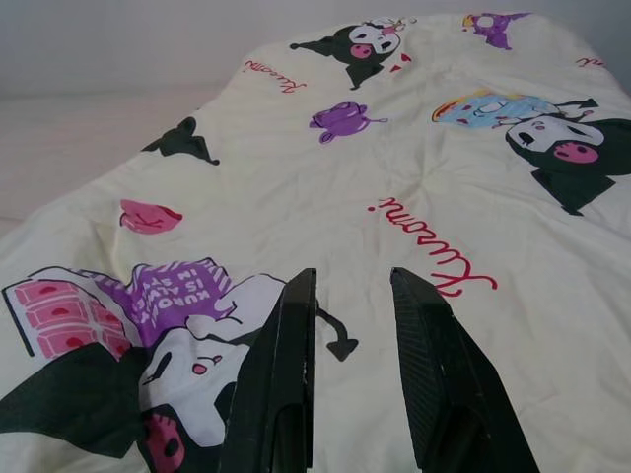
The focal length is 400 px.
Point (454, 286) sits 29.7 centimeters from the camera.
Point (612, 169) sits 36.9 centimeters from the camera.
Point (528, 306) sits 27.3 centimeters from the camera.
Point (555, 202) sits 34.6 centimeters from the camera.
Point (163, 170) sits 50.5 centimeters from the camera.
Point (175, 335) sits 29.4 centimeters from the camera.
